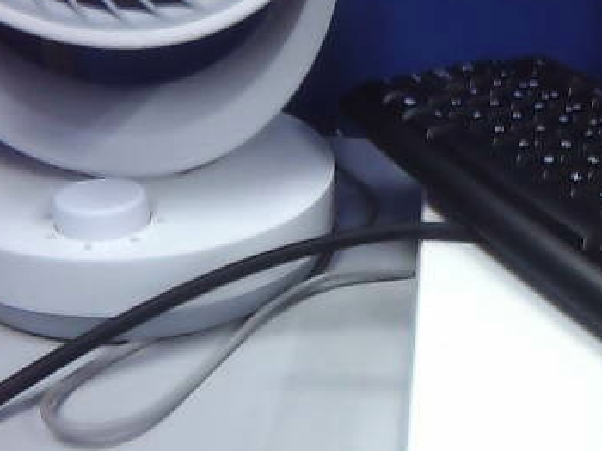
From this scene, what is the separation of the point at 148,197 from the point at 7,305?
0.08 meters

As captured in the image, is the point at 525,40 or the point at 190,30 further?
the point at 525,40

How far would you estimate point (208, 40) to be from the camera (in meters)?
0.41

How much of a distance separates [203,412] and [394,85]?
203mm

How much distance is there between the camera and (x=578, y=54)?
0.51 metres

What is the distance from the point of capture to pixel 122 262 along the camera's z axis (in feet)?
1.14

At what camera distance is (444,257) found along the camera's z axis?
32.9cm

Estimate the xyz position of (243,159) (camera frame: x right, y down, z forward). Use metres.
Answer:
(-0.030, -0.035, 0.424)

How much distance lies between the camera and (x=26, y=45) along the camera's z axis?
0.42m

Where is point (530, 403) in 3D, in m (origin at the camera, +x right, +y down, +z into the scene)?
(0.075, 0.059, 0.248)

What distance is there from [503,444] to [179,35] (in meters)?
0.20

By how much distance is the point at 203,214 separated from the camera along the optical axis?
0.38m

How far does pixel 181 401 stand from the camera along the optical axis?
0.34 metres

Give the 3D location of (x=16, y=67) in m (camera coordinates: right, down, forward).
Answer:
(-0.135, -0.075, 0.403)

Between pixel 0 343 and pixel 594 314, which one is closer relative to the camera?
pixel 594 314

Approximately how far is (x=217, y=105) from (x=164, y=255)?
0.09 metres

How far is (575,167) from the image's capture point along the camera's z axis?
13.35 inches

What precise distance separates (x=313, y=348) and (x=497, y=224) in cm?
10.8

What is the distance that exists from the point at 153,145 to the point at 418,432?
0.22 m

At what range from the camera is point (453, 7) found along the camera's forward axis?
0.51 m

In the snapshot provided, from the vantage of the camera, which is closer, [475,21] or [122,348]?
[122,348]
